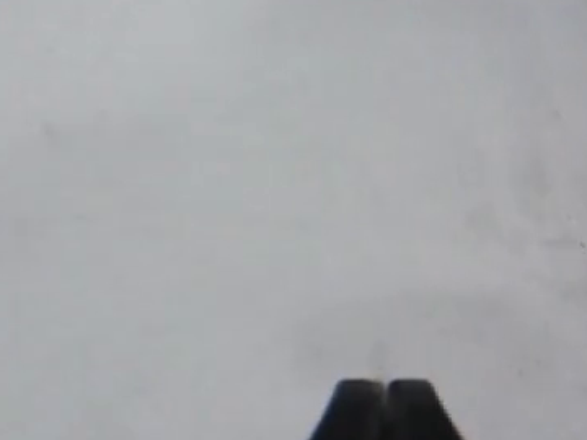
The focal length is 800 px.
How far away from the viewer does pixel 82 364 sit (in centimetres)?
27.1

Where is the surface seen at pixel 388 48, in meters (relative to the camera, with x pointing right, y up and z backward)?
(0.047, 0.084, -0.389)

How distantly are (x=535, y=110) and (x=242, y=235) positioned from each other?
5.75 inches

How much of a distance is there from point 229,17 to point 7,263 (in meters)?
0.17

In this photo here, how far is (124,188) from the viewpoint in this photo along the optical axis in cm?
32.8

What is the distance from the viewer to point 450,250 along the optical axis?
0.975 ft

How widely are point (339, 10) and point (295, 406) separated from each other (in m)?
0.23

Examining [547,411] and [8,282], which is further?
[8,282]

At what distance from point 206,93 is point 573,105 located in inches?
6.53

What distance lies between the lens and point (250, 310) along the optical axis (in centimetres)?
28.2

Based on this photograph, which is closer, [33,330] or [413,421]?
[413,421]

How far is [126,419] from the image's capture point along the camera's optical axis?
0.26 m

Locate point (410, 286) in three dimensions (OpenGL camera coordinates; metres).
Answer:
(0.042, -0.024, -0.286)

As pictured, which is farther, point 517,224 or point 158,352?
point 517,224

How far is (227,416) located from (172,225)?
8.6 centimetres

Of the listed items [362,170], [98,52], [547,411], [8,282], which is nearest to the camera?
[547,411]

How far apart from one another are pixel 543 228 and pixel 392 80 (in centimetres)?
11.0

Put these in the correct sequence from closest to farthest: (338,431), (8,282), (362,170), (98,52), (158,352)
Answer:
(338,431) < (158,352) < (8,282) < (362,170) < (98,52)

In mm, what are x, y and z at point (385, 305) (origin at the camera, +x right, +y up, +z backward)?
(32, -30, -281)

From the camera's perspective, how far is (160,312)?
0.28 m

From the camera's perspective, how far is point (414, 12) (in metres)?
0.41

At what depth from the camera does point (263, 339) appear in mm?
274

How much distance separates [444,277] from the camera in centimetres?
28.8
